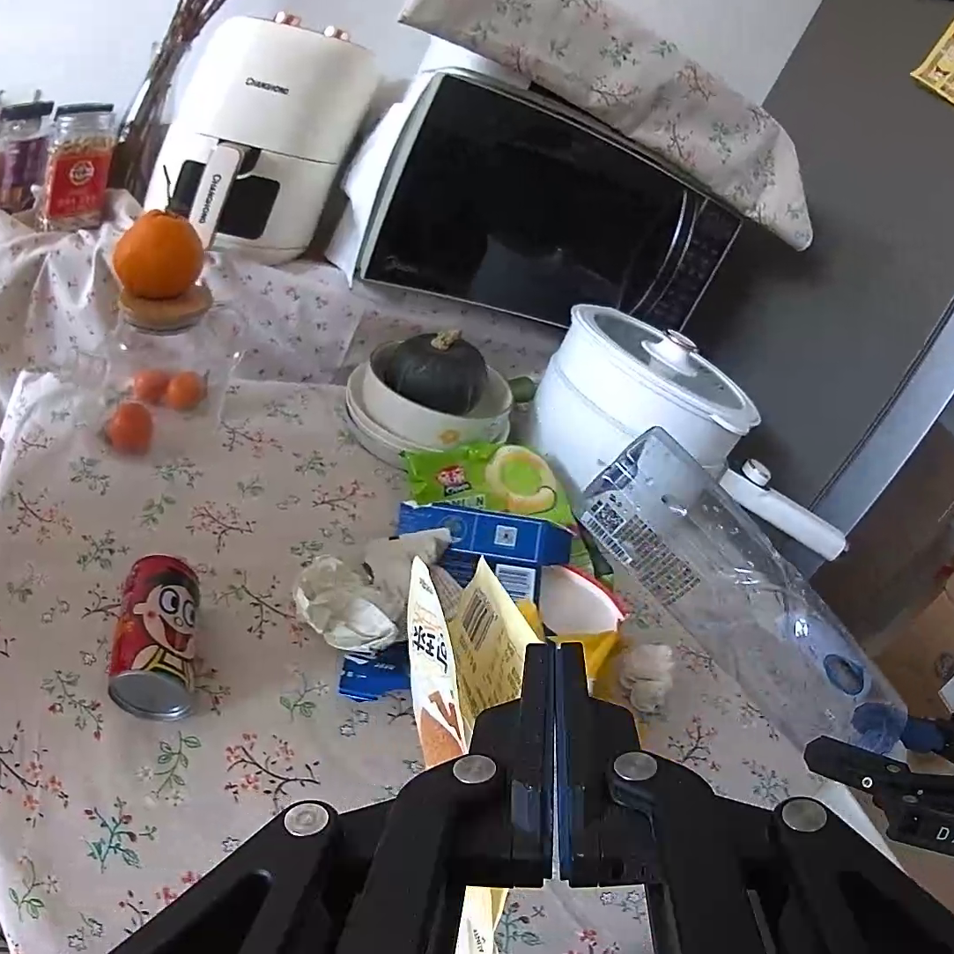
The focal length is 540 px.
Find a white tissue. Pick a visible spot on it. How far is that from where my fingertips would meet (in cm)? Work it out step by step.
Where the fingertips would meet: at (555, 662), depth ~ 13.1 cm
White tissue: at (647, 664), depth ~ 41.3 cm
Ahead = object depth - fingertip depth = 41.3 - 13.1 = 28.2 cm
Right of the fingertips ~ 7.2 cm
Down from the fingertips ~ 7.8 cm
Straight-line distance = sqrt(ahead**2 + right**2 + down**2) = sqrt(28.2**2 + 7.2**2 + 7.8**2) = 30.1 cm
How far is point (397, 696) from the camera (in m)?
0.328
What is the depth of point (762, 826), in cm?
6.7
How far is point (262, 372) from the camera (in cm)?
55.8
